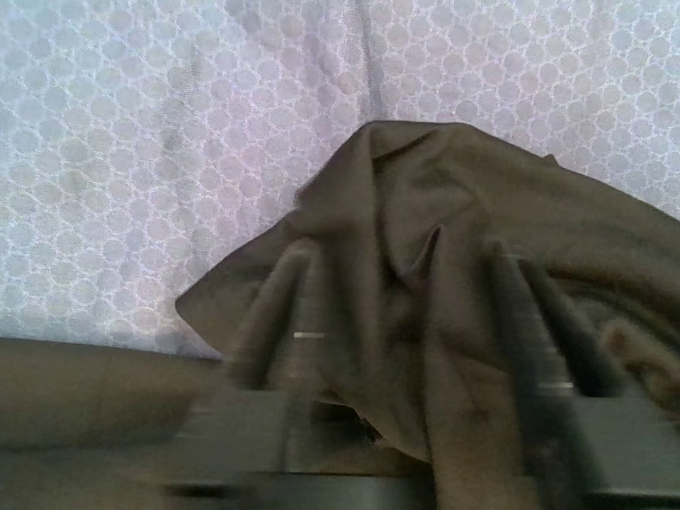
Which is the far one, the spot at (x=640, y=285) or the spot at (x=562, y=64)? The spot at (x=562, y=64).
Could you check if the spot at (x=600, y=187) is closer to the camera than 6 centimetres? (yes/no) No.
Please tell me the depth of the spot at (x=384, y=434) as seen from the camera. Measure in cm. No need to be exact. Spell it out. Eleven centimetres.
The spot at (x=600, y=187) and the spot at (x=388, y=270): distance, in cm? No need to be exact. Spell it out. Seven centimetres.
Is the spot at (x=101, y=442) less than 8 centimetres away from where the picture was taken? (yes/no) No.
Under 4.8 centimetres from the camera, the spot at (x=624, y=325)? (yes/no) No.
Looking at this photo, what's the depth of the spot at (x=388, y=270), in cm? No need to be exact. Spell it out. Twelve centimetres.
